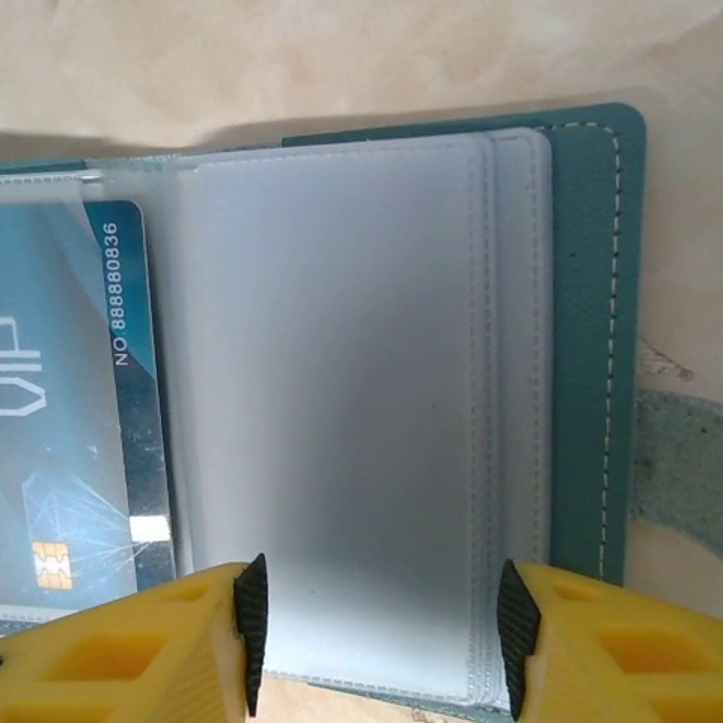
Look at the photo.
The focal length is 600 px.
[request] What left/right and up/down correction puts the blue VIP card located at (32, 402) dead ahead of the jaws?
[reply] 7.0 cm left, 1.5 cm up
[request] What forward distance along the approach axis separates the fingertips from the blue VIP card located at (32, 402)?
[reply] 3.5 cm
